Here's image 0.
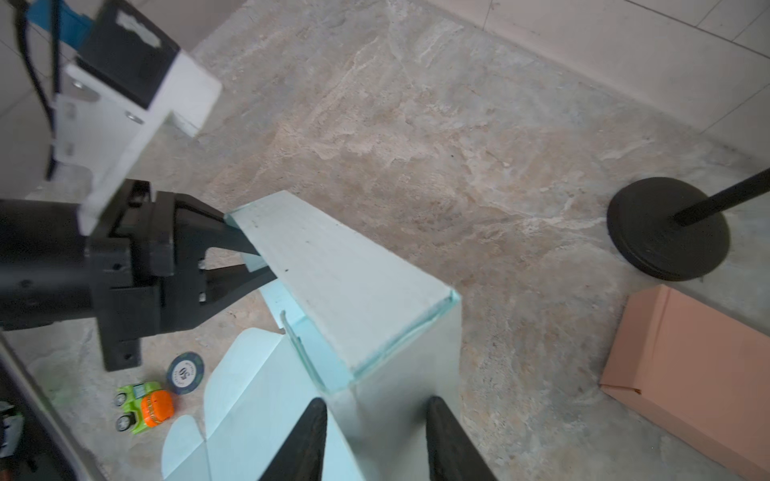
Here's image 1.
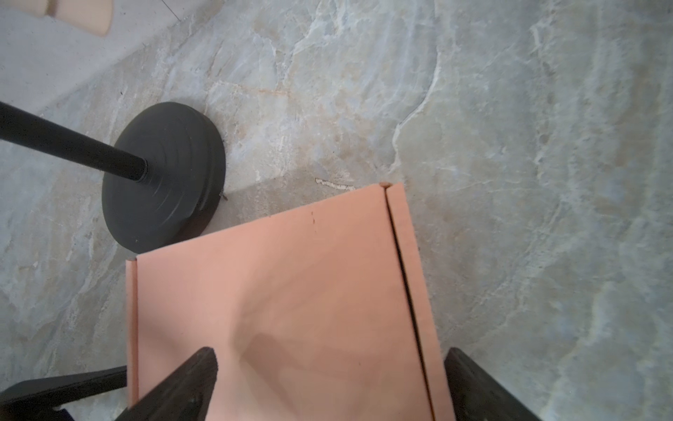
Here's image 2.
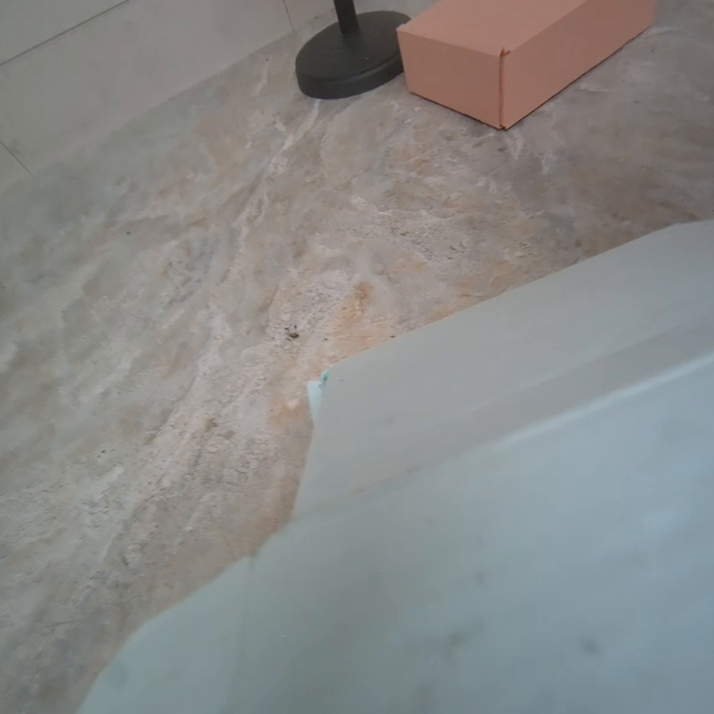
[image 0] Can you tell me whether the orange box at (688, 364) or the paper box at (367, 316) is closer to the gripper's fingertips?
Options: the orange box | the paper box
the paper box
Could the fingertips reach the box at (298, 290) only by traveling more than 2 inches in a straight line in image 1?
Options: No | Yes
No
